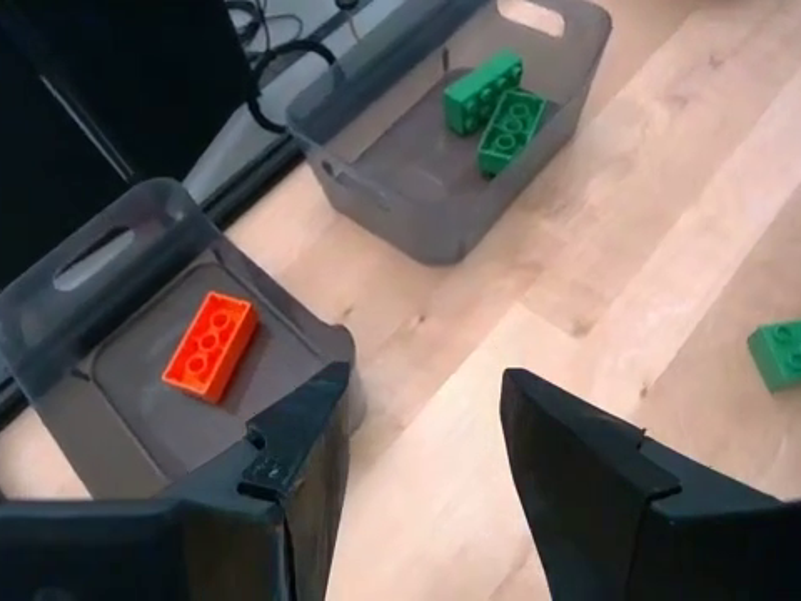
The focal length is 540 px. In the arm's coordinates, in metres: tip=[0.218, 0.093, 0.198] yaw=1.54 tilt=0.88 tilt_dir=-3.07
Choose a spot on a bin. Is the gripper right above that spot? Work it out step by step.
Bin: at (161, 318)
Going straight down, the gripper lands at: (449, 536)
Error right in the picture ≈ -0.193 m
Error up in the picture ≈ 0.146 m
Picture right, in the arm's axes = (cos(yaw), sin(yaw)) = (cos(1.54), sin(1.54)) = (0.031, 1.000)
Picture up, in the arm's axes = (-sin(yaw), cos(yaw)) = (-1.000, 0.031)
Move = error right * picture right + error up * picture up = -0.193 * (0.031, 1.000) + 0.146 * (-1.000, 0.031) = (-0.152, -0.188) m
New position = tip + move = (0.218, 0.093) + (-0.152, -0.188) = (0.066, -0.095) m
Length of the move = sqrt((-0.152)^2 + (-0.188)^2) = 0.242 m
Lined up (within 0.02 m)? 0.242 >= 0.02, so no
